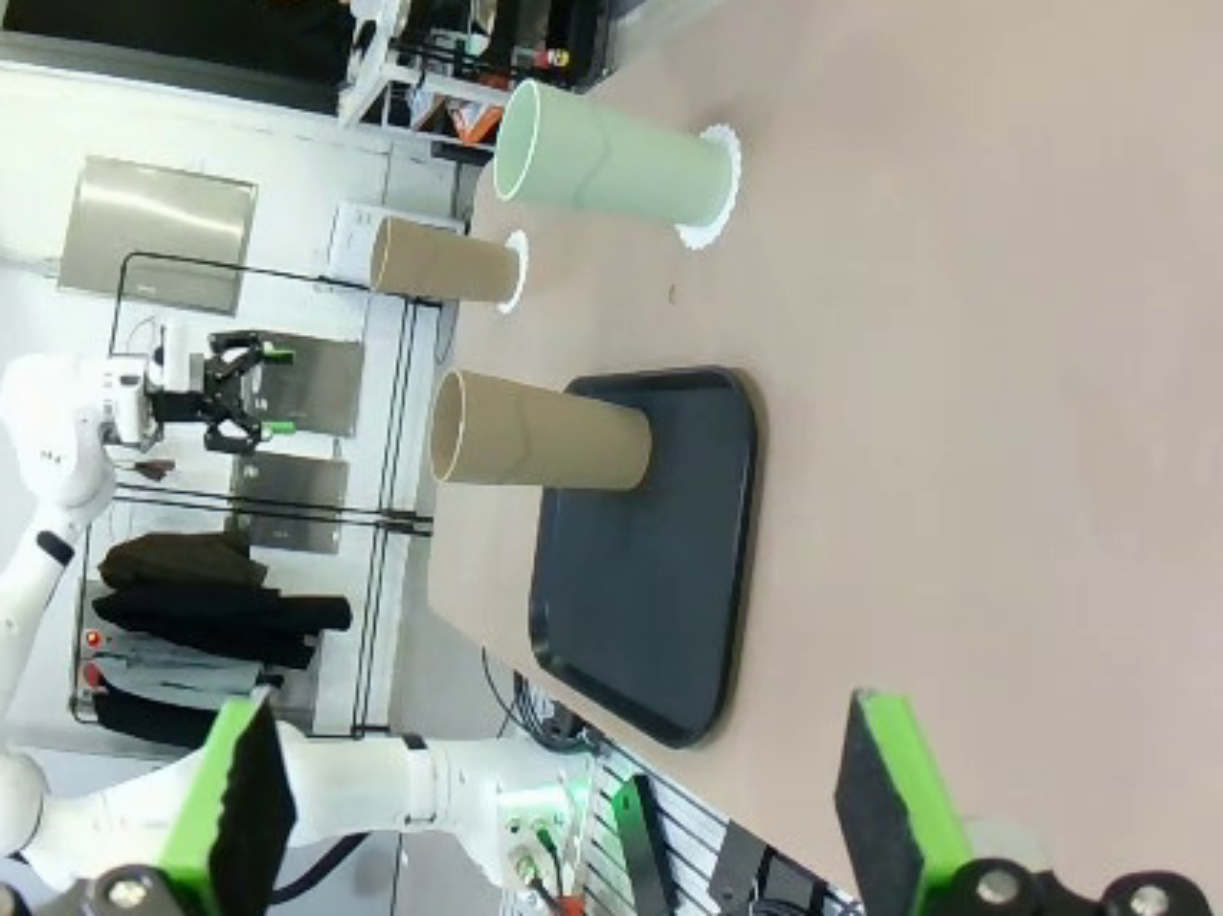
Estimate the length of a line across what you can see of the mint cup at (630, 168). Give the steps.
True span ≈ 18.4 cm
Endpoints: (496, 139), (740, 193)
Apparent span = √((740 − 496)² + (193 − 139)²) = 250 px
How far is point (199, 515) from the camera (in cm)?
442.7
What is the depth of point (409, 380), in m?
4.744
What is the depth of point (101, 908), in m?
0.092
